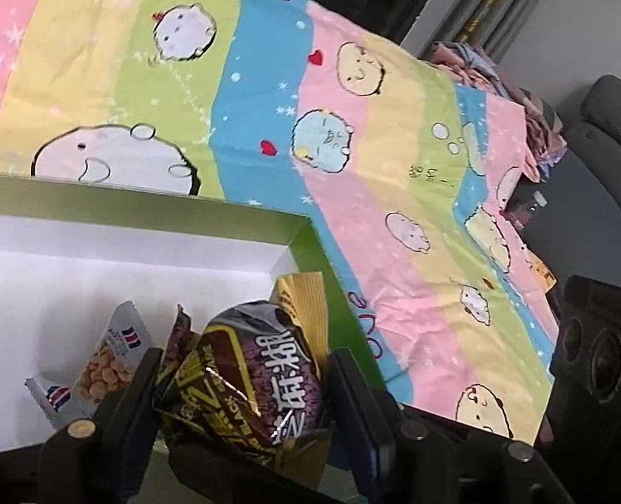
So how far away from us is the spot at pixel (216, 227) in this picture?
258 mm.
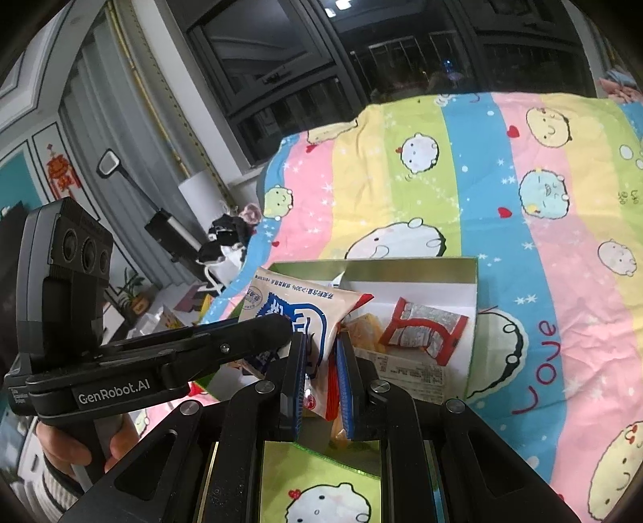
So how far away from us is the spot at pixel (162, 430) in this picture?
51 mm.
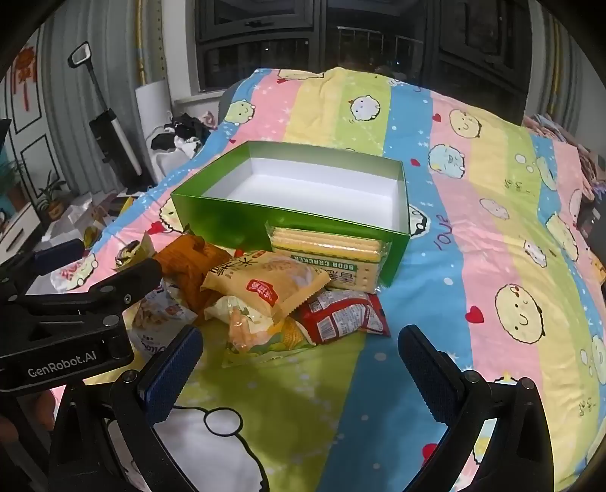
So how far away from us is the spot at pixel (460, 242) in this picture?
287 mm.
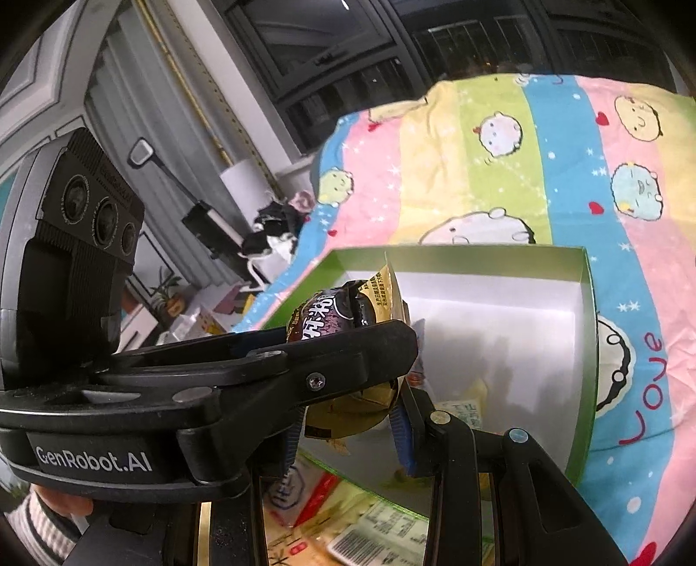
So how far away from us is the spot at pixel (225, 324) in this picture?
1291 mm.
